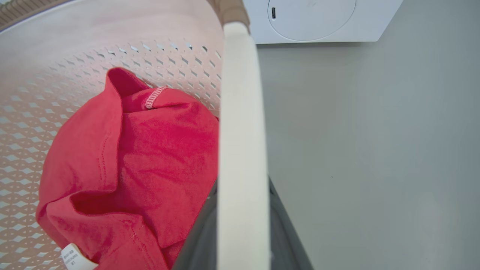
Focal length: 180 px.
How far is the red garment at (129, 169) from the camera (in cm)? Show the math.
Real span ~ 15.6 cm
Edges: (86, 257), (170, 88)
Apparent span = sqrt((170 - 86)**2 + (257 - 88)**2) = 189 px
Depth = focal length * real span / apparent span = 180 * 15.6 / 189 = 14.9 cm
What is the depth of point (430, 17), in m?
0.18
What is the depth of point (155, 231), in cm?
14.2
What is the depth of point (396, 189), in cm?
16.1
